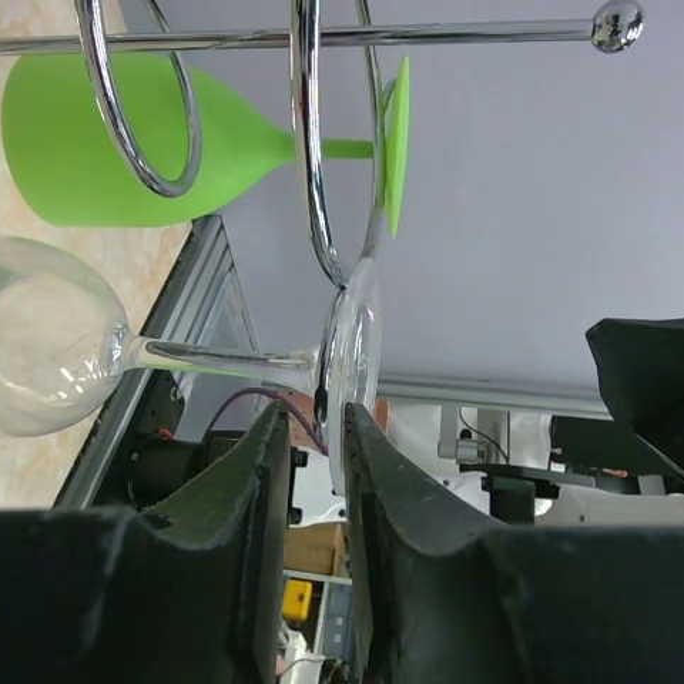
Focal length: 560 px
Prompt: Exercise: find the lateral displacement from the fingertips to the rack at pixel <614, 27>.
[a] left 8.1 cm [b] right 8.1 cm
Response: [b] right 8.1 cm

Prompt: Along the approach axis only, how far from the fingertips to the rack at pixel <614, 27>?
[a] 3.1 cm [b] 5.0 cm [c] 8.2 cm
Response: [c] 8.2 cm

